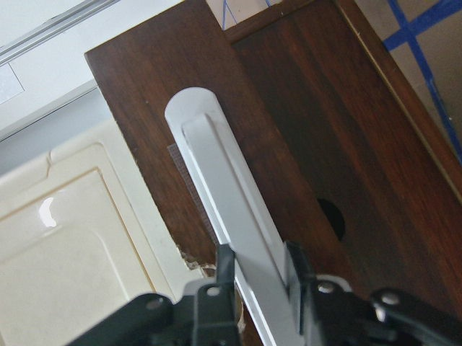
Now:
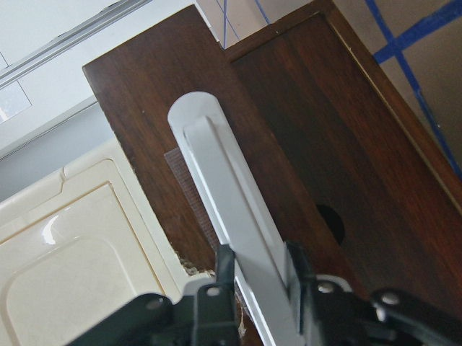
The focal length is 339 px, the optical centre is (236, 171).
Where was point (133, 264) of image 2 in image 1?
[121, 255]
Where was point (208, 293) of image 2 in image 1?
on the gripper
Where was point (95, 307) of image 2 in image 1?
[81, 300]
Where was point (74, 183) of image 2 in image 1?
[61, 168]
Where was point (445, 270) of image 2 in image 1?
[450, 270]
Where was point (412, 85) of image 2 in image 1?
[423, 74]
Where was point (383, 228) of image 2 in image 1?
[386, 224]
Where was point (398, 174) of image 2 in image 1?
[404, 168]
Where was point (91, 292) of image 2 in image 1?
[76, 284]
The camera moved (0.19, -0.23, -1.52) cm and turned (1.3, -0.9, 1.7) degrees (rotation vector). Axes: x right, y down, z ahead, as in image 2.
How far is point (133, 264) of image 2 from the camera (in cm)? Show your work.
Match in image 1: (121, 255)
Lens distortion: small
Corrected for the turn = (121, 255) rotated by (-1.3, 0.9, -1.7) degrees = (129, 266)
Parallax in x = 129 - 133 = -4 px, too small to triangulate
Estimated depth ≈ 27.9 cm
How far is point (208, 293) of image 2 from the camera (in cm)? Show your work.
Match in image 1: it moves with the camera, so can't triangulate
Estimated depth ≈ 10.8 cm
